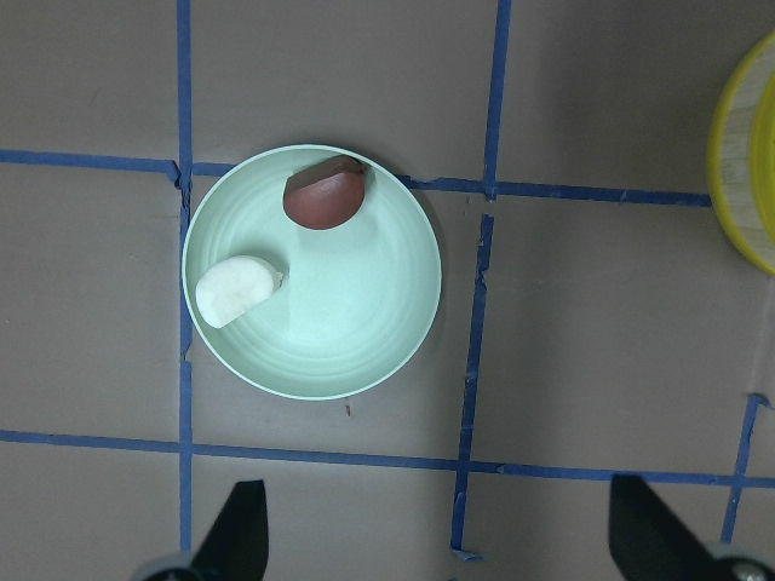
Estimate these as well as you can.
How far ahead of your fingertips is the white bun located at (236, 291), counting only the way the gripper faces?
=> around 0.256 m
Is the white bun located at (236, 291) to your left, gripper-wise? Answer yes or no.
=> yes
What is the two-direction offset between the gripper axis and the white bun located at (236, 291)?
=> left by 0.128 m, up by 0.030 m
